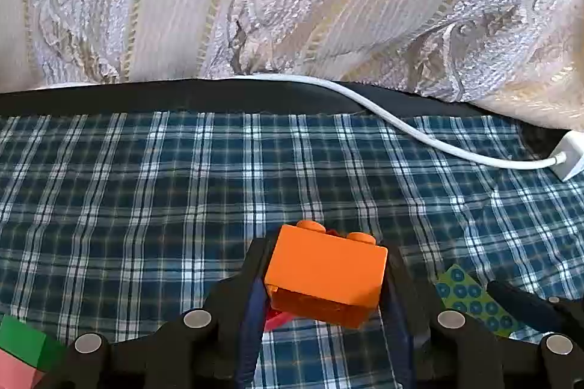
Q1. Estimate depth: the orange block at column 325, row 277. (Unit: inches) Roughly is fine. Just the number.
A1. 4

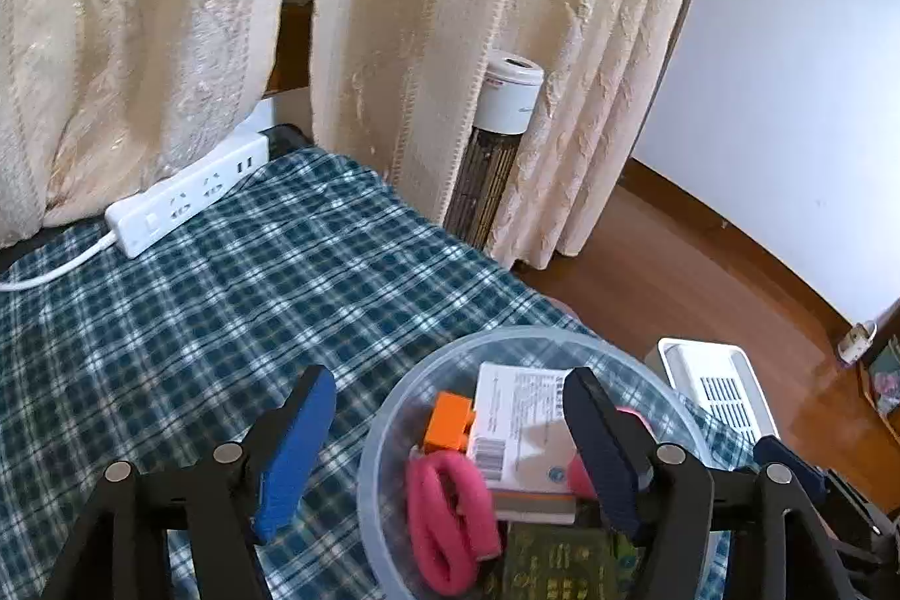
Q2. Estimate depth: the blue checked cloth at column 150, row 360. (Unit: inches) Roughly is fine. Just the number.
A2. 9

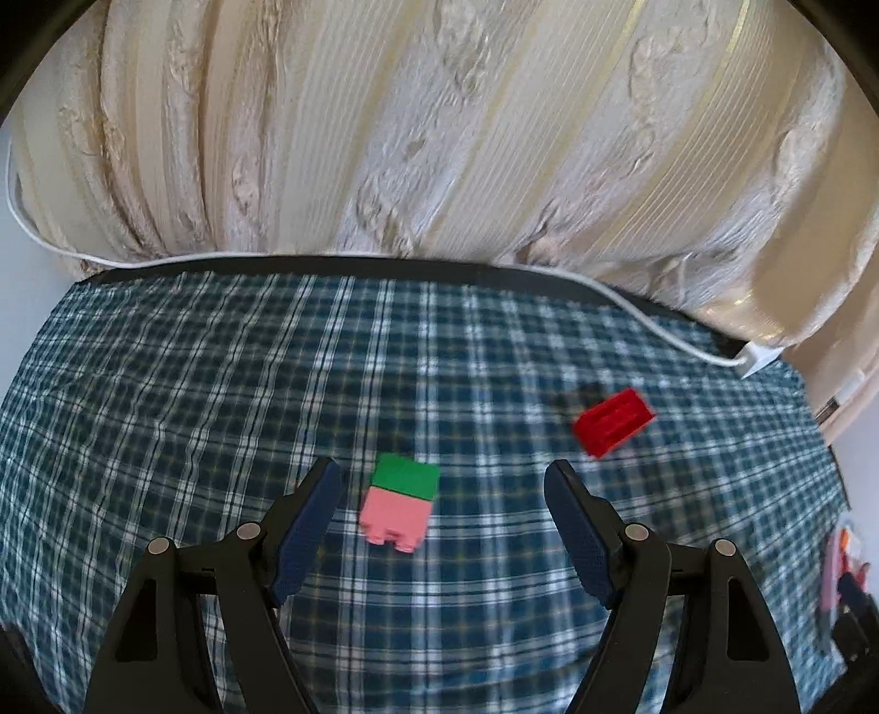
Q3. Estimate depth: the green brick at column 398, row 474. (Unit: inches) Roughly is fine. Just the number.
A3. 6

